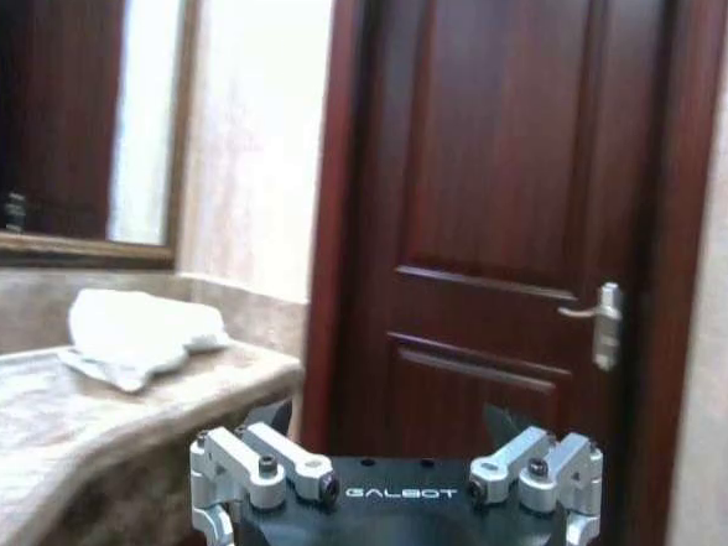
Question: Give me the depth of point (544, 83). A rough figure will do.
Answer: 97 centimeters

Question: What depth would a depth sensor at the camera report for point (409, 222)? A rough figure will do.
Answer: 107 centimeters

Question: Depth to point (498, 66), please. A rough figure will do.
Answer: 100 centimeters

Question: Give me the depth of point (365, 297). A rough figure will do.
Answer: 111 centimeters

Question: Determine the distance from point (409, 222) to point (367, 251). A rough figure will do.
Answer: 13 centimeters

